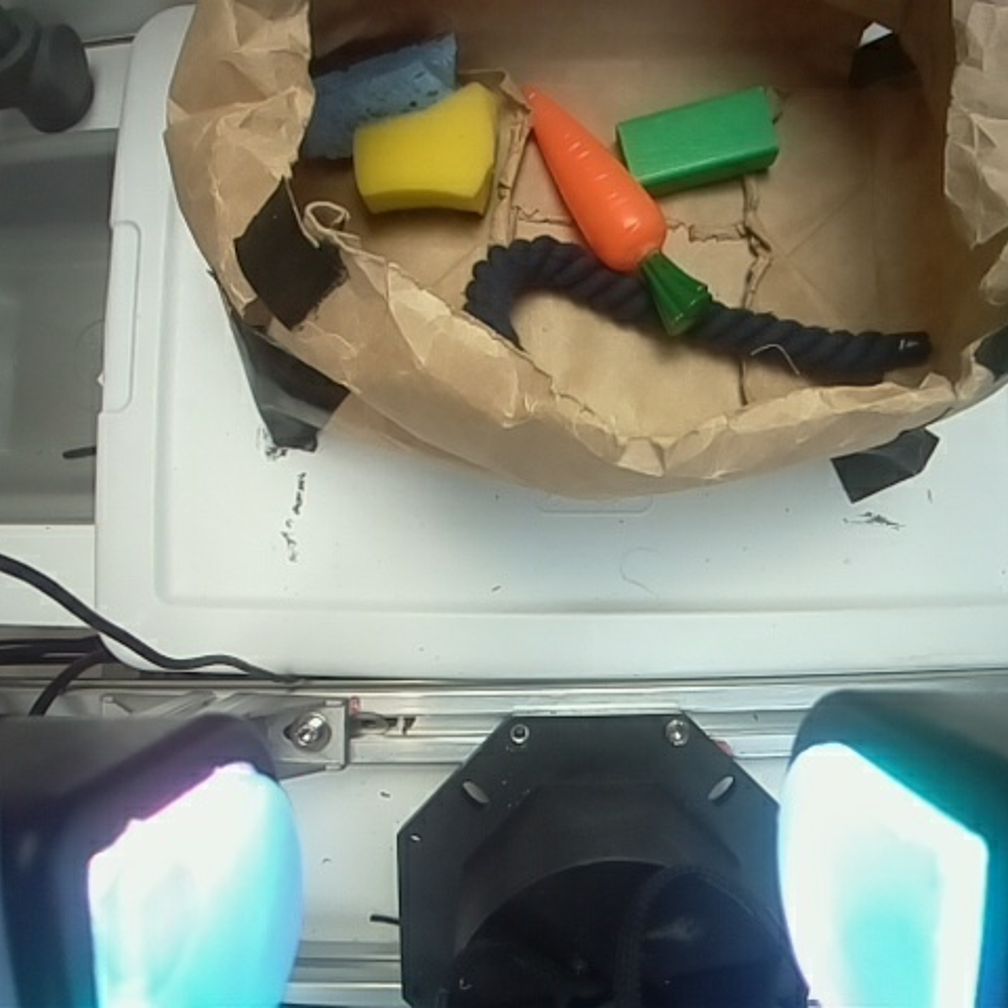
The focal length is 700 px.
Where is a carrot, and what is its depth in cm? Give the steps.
Position in the image: (601, 183)
Endpoints: (581, 237), (639, 185)
Apparent size = sqrt((639 - 581)^2 + (237 - 185)^2) = 78 px
True size: about 2.9 cm
Depth = focal length * true size / apparent size = 700 * 2.9 / 78 = 26.0 cm
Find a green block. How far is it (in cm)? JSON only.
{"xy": [702, 141], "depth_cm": 27.2}
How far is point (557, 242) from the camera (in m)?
0.271
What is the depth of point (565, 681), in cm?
27.9
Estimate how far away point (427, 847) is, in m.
0.261
